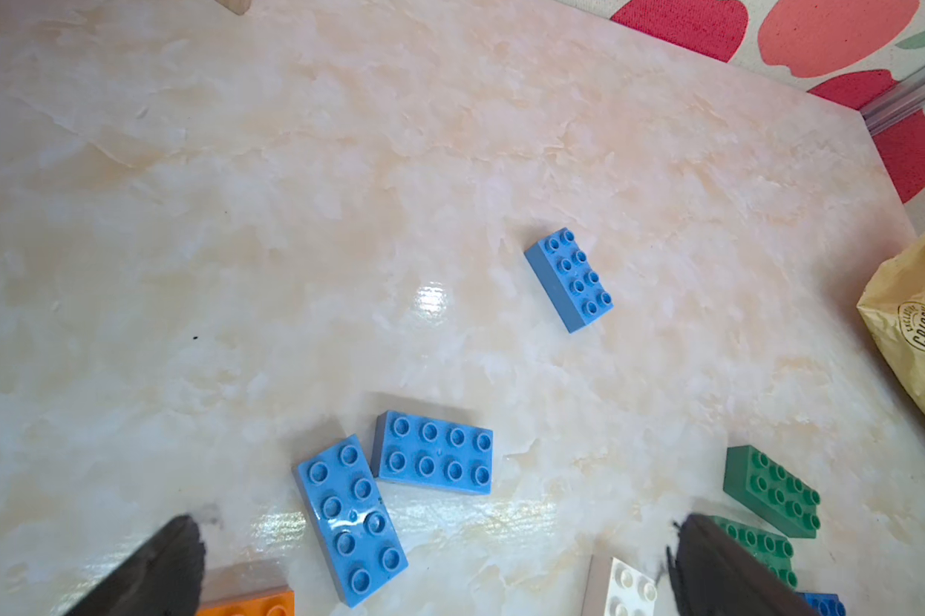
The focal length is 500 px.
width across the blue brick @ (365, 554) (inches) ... 1.3
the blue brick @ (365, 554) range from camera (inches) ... 9.3
